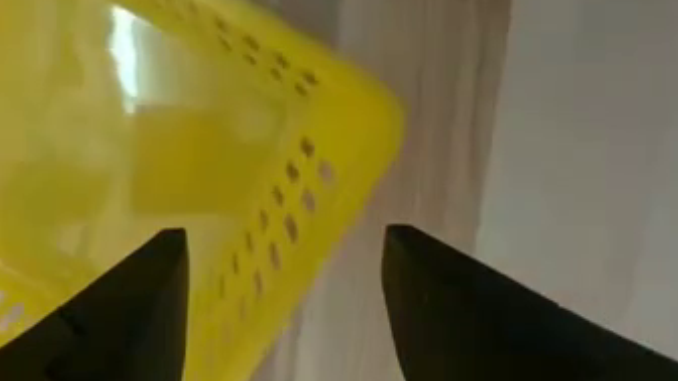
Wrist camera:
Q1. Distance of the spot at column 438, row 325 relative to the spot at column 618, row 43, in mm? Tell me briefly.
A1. roughly 123 millimetres

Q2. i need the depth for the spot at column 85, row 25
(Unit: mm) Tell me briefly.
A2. About 169 millimetres.

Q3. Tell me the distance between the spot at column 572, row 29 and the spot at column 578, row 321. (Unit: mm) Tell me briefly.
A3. Approximately 120 millimetres.

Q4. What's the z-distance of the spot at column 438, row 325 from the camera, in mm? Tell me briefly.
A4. Depth: 88 millimetres.

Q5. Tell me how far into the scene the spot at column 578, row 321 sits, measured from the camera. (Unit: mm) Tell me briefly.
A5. 78 millimetres or so.

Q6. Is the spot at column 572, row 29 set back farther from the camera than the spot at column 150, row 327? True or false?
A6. True.

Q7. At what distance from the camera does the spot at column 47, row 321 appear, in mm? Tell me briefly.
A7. 69 millimetres from the camera.

